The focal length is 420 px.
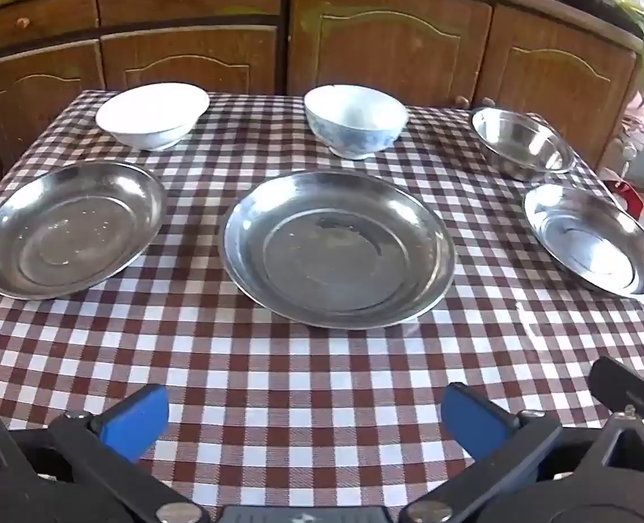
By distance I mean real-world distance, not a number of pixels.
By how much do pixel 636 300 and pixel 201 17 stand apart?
83.3 centimetres

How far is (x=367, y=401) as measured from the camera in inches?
11.50

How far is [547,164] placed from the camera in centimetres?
55.2

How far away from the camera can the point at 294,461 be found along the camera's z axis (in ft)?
0.837

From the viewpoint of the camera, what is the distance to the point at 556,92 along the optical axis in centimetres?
75.1

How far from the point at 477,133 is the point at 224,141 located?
34.3 cm

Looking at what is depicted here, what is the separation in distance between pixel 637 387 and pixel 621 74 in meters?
0.915

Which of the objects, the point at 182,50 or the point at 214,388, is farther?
the point at 182,50

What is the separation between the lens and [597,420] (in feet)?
0.934

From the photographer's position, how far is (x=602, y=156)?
846 millimetres

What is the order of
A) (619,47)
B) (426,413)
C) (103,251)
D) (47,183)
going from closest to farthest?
(426,413)
(103,251)
(47,183)
(619,47)

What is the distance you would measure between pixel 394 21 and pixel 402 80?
0.121m

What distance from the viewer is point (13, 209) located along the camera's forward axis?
38.1 centimetres

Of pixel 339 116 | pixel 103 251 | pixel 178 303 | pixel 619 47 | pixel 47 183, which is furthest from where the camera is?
pixel 619 47

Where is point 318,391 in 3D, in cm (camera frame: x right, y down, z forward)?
(-0.2, 9.4, 29.6)

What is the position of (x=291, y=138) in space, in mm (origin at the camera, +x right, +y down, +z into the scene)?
(-40, -166, 551)

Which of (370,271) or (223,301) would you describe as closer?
(223,301)

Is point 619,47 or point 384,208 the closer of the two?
point 384,208

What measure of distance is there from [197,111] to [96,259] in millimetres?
247

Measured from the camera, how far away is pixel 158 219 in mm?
376

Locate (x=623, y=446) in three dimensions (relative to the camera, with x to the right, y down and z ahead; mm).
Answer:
(72, 42, 74)

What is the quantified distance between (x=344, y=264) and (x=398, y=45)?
544mm

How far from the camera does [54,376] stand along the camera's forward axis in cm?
27.6
